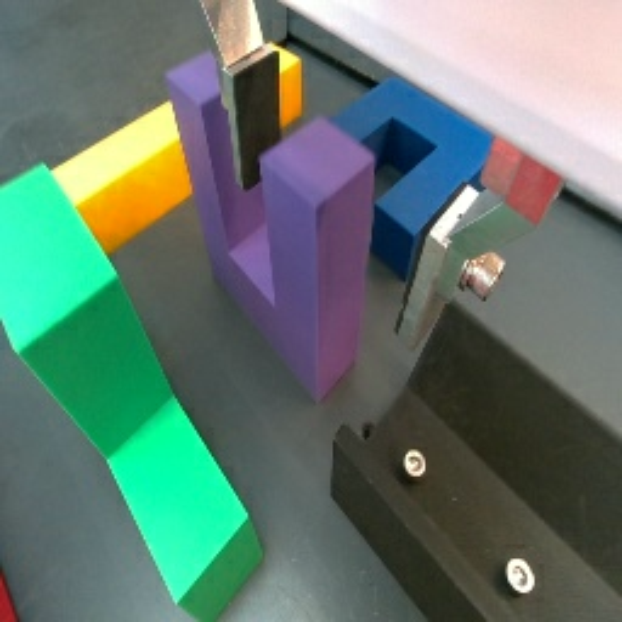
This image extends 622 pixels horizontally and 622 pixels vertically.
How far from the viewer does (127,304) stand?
4.73 inches

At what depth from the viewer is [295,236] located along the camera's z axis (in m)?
0.142

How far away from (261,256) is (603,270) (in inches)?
8.47

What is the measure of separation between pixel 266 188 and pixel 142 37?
257mm

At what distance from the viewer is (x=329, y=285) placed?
15.2cm

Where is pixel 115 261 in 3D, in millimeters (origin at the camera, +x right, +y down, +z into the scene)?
(-128, -27, 257)

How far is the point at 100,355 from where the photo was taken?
0.396 feet

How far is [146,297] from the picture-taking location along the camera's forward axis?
0.789ft

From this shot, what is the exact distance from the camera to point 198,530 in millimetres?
130

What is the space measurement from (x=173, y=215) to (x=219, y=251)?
0.258 ft

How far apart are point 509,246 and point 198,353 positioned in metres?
0.206

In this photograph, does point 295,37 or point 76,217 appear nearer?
point 76,217

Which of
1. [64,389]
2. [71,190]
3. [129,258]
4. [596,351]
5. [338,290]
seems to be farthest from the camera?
[129,258]

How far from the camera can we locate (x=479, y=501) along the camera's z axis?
16.8 cm

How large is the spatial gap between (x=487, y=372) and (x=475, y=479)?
3.7cm

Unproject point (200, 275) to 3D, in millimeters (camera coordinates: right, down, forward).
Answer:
(-67, -19, 247)

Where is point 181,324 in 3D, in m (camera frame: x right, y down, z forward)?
(-0.074, 0.005, 0.230)

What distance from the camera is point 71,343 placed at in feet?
0.365

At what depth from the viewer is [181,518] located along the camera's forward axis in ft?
0.433

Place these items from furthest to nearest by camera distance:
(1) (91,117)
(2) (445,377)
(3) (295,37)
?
(3) (295,37) > (1) (91,117) > (2) (445,377)

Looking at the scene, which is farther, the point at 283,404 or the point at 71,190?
the point at 71,190

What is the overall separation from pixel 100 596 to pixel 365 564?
4.49 inches

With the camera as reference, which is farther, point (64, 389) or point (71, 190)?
point (71, 190)
